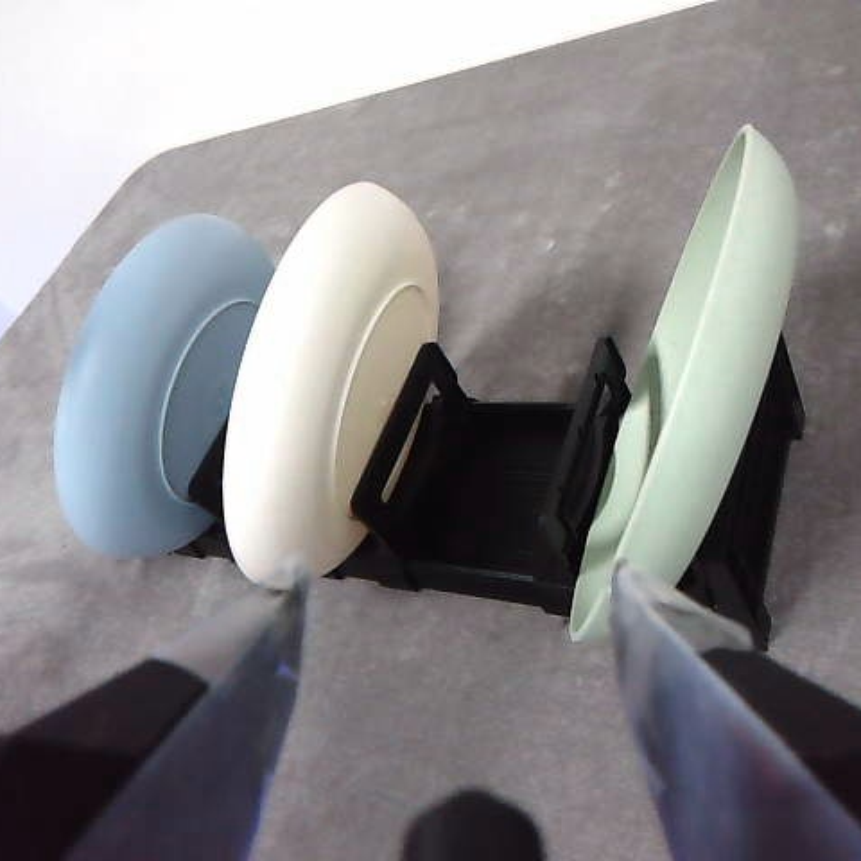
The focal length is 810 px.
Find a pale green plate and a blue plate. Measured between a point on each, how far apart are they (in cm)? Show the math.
Pale green plate: pixel (700, 384), depth ≈ 21.9 cm
Blue plate: pixel (149, 377), depth ≈ 38.6 cm
Offset in the image plane ≈ 21.3 cm
Depth offset = 38.6 − 21.9 = 16.7 cm
Total distance = √(offset in the image plane² + depth offset²) = √(21.3² + 16.7²) = 27.1 cm
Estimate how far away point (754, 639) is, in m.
0.327
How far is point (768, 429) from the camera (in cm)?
34.7
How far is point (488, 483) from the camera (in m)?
0.445
